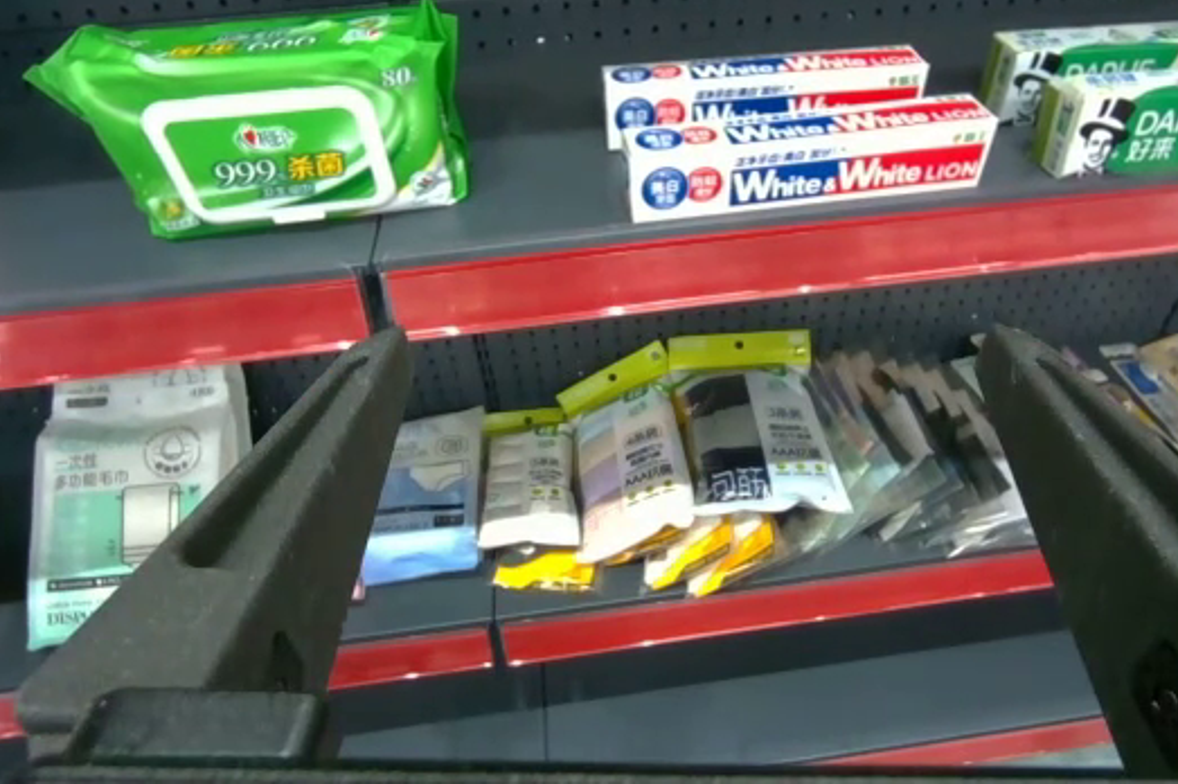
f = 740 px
So how far away from us is the green wipes pack seen at x=271, y=120 in this picture? (in inches) Tell me briefly. -> I'd estimate 15.4 in.
Does the green wipes pack seen at x=271, y=120 measure less than 7.5 in from side to side? (yes/no) -> yes
The green wipes pack seen at x=271, y=120, length end to end? (in inches) Tell me briefly. -> I'd guess 7.2 in.
